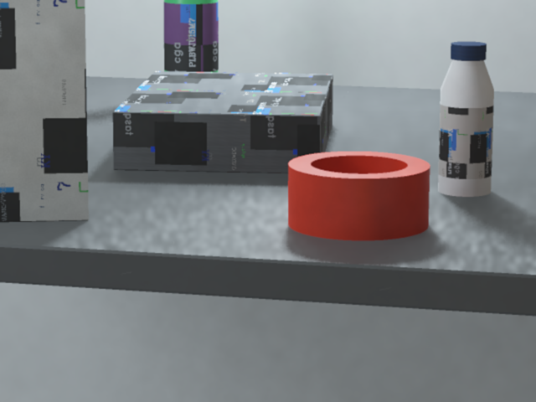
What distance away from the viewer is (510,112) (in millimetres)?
1918

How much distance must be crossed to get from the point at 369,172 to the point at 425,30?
2.259ft

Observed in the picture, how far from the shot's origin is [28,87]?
1.365m

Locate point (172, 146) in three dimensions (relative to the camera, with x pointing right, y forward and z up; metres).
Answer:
(-0.085, 1.585, 0.049)

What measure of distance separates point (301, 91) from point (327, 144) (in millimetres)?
60

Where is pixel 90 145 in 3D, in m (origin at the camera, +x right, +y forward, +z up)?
(-0.173, 1.714, 0.054)

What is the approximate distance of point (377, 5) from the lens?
2077mm

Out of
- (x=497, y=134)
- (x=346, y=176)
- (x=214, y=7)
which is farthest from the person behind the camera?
(x=214, y=7)

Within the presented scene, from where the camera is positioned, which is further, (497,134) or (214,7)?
(214,7)

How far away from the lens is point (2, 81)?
1.362 m

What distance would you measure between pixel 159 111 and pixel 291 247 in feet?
1.046

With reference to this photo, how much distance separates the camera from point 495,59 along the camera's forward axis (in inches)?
81.10

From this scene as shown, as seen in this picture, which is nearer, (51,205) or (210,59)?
(51,205)

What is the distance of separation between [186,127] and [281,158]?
0.295ft

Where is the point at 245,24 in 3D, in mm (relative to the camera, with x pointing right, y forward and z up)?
(-27, 2115, 212)

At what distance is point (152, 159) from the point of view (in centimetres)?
158.9

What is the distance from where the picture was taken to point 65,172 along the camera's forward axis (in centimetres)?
138.3

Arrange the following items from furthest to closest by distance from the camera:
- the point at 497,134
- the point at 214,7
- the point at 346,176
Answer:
the point at 214,7
the point at 497,134
the point at 346,176

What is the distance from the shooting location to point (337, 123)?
184.4 centimetres

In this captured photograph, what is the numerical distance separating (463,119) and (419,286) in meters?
0.264

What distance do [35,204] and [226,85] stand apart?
0.399m

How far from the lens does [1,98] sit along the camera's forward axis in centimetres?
136.5

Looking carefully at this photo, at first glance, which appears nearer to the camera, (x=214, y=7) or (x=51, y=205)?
(x=51, y=205)
